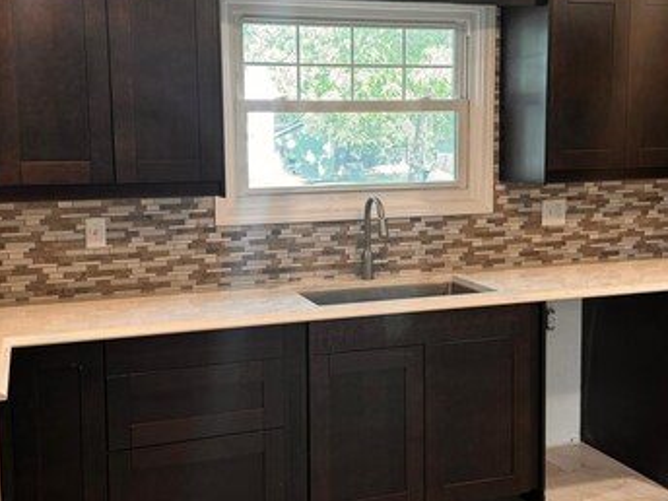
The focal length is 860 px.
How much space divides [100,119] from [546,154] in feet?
5.81

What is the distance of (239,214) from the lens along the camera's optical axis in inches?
134

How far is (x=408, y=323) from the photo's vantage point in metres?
3.08

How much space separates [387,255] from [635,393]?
4.06ft

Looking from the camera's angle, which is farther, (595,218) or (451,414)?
(595,218)

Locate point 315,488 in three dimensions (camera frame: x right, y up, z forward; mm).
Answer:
(-65, -828, 3033)

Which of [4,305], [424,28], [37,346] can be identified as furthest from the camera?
[424,28]

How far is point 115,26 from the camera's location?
2874mm

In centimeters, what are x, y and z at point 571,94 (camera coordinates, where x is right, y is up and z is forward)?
(97, 64, 351)

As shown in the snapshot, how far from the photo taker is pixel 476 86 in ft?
12.2

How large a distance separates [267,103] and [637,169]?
160cm

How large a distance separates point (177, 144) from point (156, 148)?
8cm

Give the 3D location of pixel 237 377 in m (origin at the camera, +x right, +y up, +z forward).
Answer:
(-0.32, -0.42, 2.89)

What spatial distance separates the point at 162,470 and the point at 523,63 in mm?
2165

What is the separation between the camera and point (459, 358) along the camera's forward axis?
125 inches

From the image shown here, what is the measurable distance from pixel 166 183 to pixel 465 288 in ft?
4.20

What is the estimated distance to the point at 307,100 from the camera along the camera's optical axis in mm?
3511

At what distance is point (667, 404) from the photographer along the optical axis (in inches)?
141

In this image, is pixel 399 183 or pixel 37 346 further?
pixel 399 183

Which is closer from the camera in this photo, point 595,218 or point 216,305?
point 216,305

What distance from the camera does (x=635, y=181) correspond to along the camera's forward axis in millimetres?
3995

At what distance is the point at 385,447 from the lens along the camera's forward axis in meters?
3.11

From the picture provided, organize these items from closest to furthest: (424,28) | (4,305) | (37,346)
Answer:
(37,346), (4,305), (424,28)
